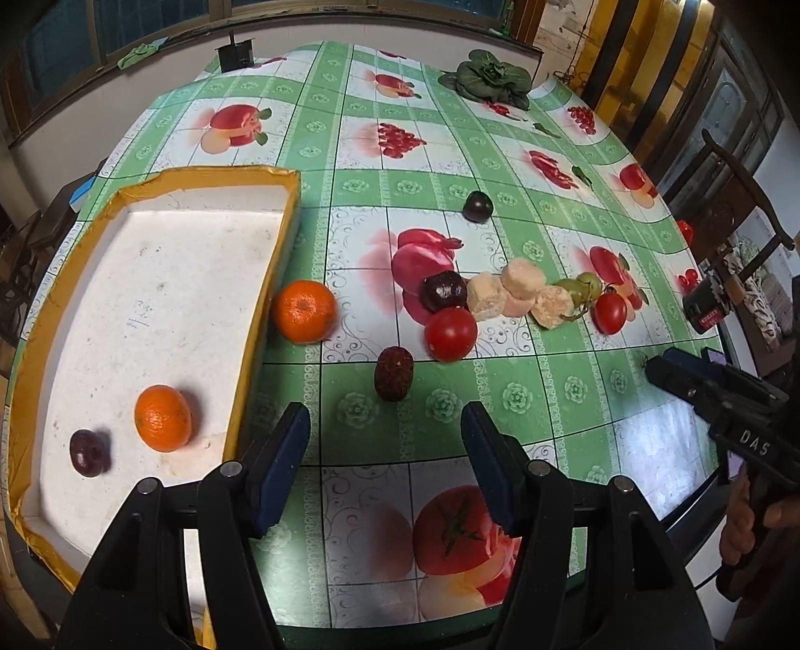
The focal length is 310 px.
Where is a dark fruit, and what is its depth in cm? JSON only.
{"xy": [395, 362], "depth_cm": 16.0}
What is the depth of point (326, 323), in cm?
16.5
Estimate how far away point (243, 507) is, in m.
0.063
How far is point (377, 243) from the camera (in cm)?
22.2
